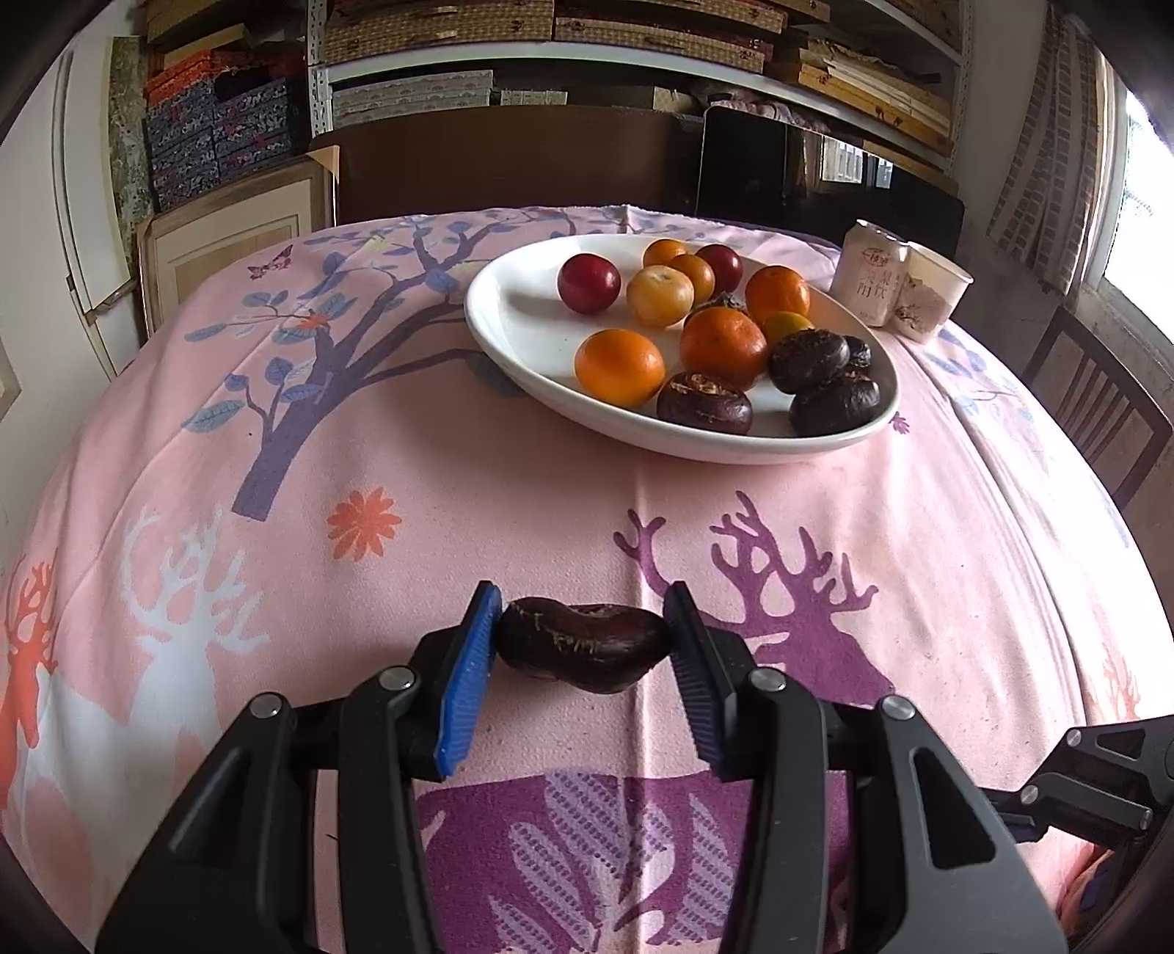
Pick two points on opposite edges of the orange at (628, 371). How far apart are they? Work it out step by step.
Real size ~ 3.9 cm
Opposite edges: (579, 347), (659, 387)
Size in the image = sqrt((659 - 579)**2 + (387 - 347)**2) = 89 px
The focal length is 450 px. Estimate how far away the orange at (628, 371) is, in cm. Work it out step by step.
Depth = focal length * real size / size in the image = 450 * 3.9 / 89 = 19.7 cm
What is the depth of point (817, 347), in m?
0.182
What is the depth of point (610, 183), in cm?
91.0
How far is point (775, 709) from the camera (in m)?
0.069
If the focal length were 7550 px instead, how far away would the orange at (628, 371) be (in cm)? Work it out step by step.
Depth = focal length * real size / size in the image = 7550 * 3.9 / 89 = 330.8 cm
